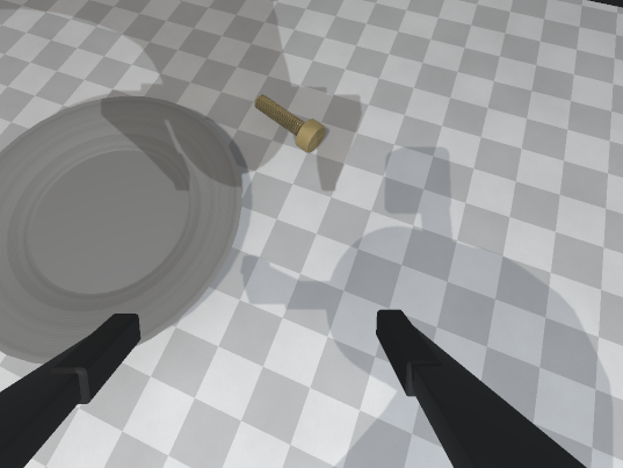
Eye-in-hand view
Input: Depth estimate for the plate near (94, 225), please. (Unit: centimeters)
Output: 22.0 centimeters.
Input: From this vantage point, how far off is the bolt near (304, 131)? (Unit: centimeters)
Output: 22.6 centimeters.
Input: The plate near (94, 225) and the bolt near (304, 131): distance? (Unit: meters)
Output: 0.158 meters.
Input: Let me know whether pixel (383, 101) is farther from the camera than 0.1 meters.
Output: Yes.
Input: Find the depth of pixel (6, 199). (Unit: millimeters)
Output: 218 millimeters.
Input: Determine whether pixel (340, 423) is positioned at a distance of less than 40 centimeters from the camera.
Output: Yes.
